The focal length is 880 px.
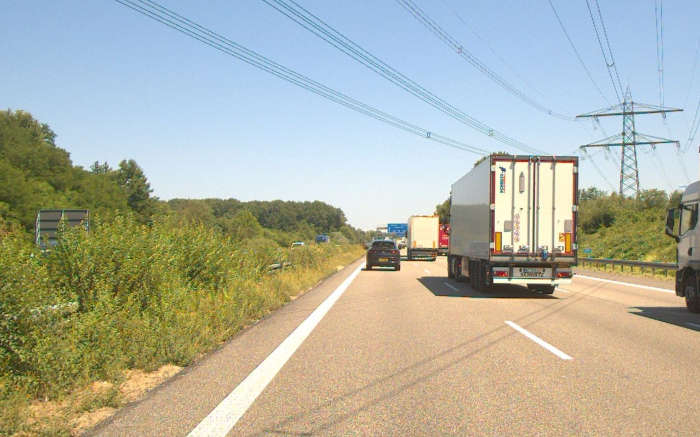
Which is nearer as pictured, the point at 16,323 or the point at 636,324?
the point at 16,323

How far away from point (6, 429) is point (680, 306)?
19.0 m

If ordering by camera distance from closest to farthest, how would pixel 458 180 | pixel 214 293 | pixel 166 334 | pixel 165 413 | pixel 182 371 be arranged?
pixel 165 413, pixel 182 371, pixel 166 334, pixel 214 293, pixel 458 180

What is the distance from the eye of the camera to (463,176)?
34.3 meters

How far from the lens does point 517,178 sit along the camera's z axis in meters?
24.6

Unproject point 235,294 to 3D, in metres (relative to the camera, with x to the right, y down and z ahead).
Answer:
(-2.13, 1.36, 16.68)

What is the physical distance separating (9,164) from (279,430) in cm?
8095

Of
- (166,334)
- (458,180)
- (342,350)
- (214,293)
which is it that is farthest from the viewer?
(458,180)

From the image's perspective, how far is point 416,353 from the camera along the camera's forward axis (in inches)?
483

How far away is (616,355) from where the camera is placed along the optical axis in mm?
12103

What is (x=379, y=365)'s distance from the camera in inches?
437

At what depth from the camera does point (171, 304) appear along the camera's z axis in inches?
498

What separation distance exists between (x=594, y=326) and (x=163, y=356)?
28.8ft

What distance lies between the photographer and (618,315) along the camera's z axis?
19213 mm

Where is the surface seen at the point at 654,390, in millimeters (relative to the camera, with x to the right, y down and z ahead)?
(3202, 1734, 9109)

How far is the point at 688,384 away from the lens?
31.7 feet

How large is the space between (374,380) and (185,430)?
121 inches

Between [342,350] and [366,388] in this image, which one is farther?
[342,350]

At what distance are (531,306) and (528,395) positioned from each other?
12.8m

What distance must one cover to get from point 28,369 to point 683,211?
16.5m

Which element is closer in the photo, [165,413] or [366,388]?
[165,413]

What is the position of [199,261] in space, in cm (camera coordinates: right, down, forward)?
(-281, 77, 1670)

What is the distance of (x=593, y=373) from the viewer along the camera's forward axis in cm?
1044
